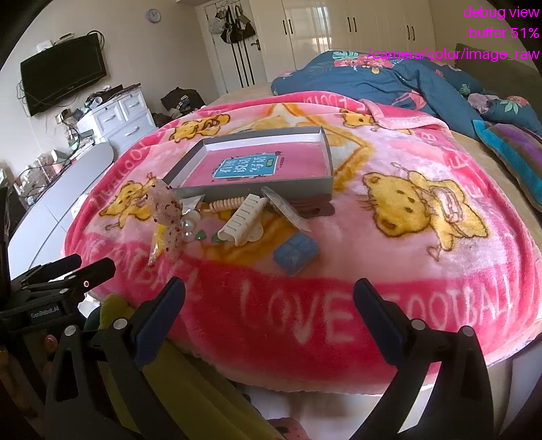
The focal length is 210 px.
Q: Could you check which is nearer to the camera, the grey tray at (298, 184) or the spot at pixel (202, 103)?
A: the grey tray at (298, 184)
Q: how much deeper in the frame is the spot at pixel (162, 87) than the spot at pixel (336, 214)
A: approximately 151.1 cm
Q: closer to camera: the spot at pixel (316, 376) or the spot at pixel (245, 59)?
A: the spot at pixel (316, 376)
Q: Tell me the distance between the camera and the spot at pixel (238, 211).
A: approximately 25.8 cm
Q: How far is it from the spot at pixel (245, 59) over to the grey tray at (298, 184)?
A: approximately 338.9 cm
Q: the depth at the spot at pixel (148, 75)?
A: approximately 153.8 cm
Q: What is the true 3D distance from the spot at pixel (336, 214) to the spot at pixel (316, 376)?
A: approximately 20.4 cm
